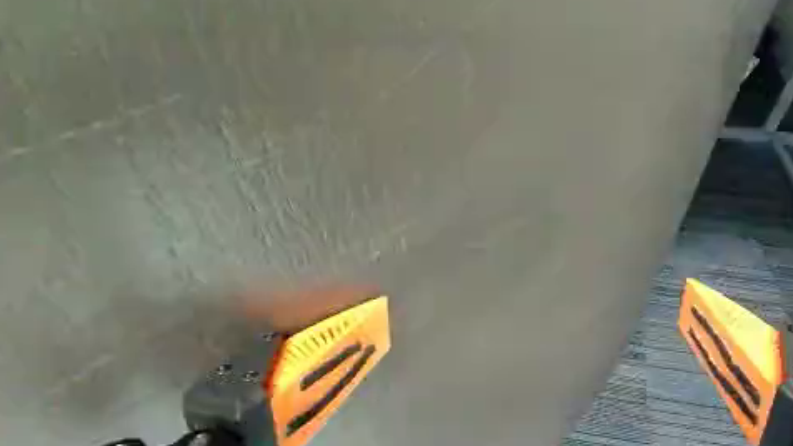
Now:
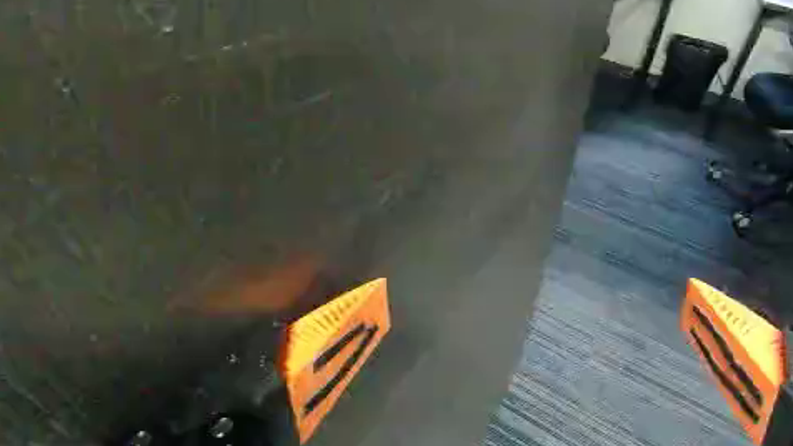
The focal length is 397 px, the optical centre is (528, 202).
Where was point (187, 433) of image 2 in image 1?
on the gripper
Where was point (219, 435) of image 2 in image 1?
on the gripper
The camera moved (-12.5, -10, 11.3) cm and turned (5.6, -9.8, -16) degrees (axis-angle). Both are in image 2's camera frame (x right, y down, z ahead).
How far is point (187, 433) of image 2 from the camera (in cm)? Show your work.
In image 1: it moves with the camera, so can't triangulate
Depth by eye: about 10.5 cm
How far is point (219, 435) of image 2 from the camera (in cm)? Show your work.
In image 1: it moves with the camera, so can't triangulate
Depth by eye: about 10.0 cm
